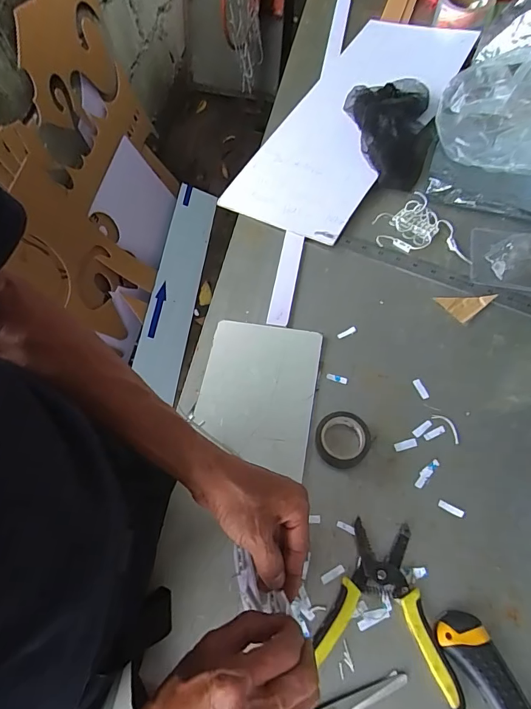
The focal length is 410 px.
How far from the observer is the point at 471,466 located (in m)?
0.45

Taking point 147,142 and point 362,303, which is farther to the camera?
point 147,142

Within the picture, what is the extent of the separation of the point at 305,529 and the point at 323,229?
41.5cm

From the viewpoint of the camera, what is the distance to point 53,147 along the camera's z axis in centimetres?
110.0

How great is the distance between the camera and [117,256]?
1.35 meters

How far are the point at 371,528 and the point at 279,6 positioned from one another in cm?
200.4

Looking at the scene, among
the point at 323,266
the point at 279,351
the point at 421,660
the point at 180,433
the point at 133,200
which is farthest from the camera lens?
the point at 133,200

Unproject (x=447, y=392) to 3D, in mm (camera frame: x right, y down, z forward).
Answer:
(219, 46, 492)

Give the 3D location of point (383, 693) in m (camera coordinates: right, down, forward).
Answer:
(0.106, 0.304, 0.367)

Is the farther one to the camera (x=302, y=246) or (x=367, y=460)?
(x=302, y=246)

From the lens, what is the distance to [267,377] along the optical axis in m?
0.51

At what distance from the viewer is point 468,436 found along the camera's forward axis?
466mm

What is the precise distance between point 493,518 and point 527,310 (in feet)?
0.89

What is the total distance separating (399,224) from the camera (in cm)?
59.7

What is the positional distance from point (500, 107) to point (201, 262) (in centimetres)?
113.2

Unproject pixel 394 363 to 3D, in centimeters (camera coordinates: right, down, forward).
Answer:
(16.1, 1.2, 51.0)

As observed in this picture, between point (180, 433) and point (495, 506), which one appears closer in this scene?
point (180, 433)

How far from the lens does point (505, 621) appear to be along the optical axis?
0.39 metres

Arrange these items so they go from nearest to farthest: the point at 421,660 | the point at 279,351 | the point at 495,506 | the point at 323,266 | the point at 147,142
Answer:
the point at 421,660
the point at 495,506
the point at 279,351
the point at 323,266
the point at 147,142

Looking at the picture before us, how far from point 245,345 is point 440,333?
252 millimetres

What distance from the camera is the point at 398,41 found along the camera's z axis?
2.774 ft

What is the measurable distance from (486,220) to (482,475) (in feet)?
1.24

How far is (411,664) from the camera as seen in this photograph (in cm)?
37.6
